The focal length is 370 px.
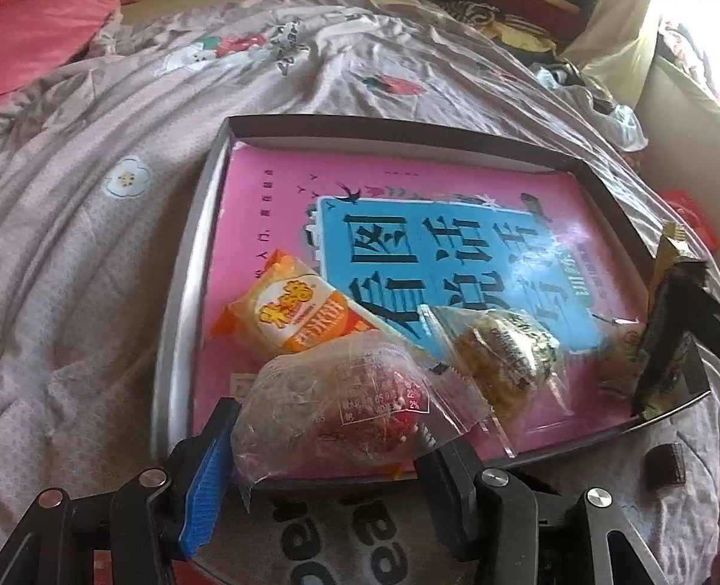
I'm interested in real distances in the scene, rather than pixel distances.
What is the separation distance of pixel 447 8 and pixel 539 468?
1.580 meters

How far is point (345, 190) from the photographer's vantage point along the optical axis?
0.231 meters

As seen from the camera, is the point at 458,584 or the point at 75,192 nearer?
the point at 458,584

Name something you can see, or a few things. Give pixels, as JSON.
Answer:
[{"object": "clear snack bag", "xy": [335, 410]}]

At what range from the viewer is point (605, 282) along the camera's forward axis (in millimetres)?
223

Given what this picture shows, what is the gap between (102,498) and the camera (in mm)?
62

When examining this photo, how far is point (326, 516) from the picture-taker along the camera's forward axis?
12.4 centimetres

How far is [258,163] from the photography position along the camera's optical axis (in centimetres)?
22.9

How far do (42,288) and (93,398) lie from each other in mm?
79

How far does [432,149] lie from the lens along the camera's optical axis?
26.5cm

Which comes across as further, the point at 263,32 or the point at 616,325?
the point at 263,32

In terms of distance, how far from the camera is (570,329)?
0.192 meters

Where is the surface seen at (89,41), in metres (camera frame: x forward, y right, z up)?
(0.430, -0.491, 0.490)

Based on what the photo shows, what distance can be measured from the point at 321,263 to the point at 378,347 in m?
0.094

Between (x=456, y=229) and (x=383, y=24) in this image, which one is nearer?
(x=456, y=229)

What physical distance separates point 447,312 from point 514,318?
0.105 feet

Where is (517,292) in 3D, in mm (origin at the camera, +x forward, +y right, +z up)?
(202, 92, 1)

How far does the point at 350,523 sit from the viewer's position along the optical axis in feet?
0.400
